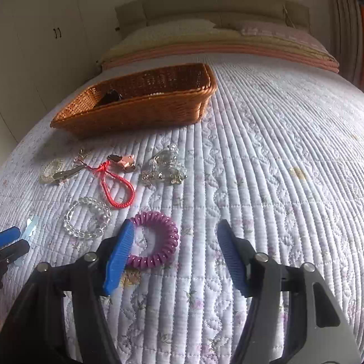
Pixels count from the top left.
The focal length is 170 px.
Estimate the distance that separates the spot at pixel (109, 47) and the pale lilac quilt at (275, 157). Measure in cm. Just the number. 212.4
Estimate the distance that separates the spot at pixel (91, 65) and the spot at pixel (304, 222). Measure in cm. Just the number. 228.0
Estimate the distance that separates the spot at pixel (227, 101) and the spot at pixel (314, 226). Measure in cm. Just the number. 26.7
